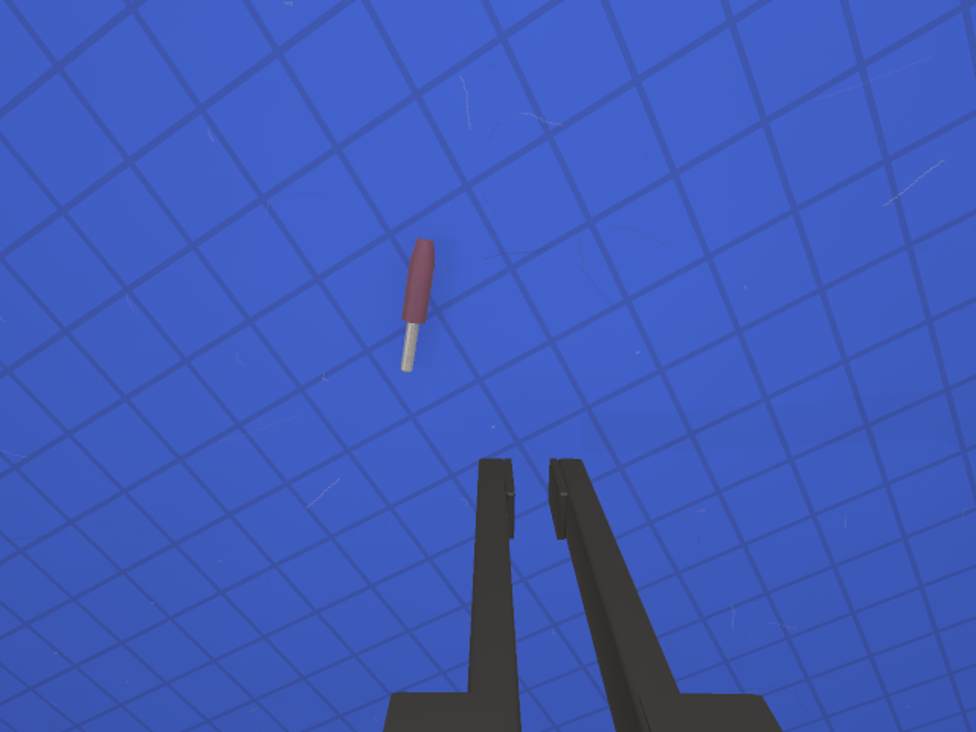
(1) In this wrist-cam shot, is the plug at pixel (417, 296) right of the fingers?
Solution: no
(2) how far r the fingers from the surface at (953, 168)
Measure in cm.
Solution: 16.1
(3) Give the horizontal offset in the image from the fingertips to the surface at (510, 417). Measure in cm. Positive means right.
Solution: -0.5
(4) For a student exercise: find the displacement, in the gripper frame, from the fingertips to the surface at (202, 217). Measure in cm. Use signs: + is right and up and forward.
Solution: [-10.4, 7.9, 2.5]
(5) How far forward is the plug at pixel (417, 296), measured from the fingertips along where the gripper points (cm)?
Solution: 1.8
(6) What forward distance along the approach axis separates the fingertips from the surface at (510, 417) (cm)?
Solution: 2.8
